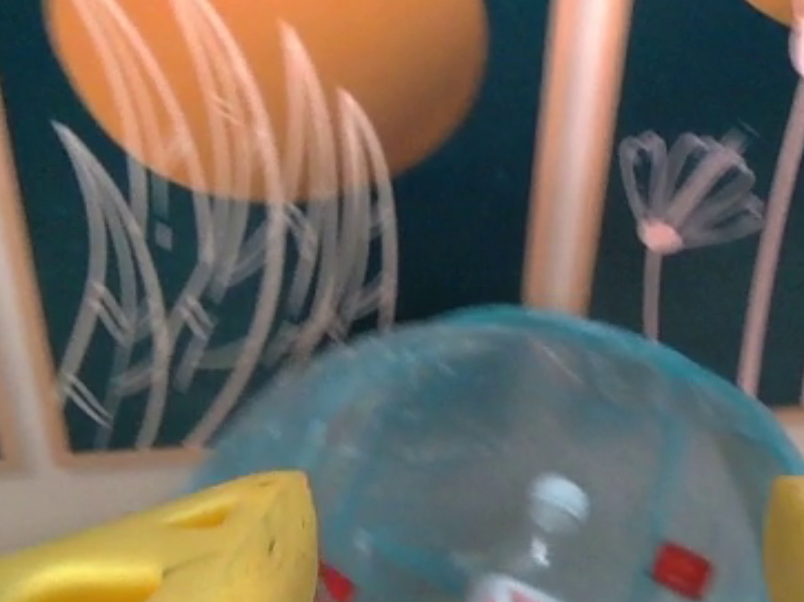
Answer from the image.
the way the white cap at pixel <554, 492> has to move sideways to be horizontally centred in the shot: left.
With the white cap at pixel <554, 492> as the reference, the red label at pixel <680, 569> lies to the right in the picture.
